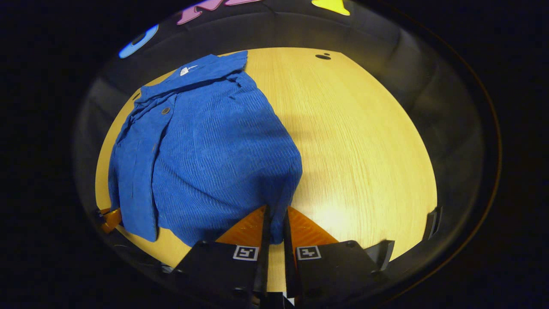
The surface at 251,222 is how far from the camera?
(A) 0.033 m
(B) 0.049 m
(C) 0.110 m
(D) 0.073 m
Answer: C
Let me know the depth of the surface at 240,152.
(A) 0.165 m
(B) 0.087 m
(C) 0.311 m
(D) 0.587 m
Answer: A
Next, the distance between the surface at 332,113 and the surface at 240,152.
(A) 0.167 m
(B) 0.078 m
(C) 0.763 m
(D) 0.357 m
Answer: A
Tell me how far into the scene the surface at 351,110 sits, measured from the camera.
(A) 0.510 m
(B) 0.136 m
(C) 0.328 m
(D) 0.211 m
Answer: D
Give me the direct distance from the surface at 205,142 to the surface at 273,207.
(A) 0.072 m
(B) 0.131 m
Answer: B
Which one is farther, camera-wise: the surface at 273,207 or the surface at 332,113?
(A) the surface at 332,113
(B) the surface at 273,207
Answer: A
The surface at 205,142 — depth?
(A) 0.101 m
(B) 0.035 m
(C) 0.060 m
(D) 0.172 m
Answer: D
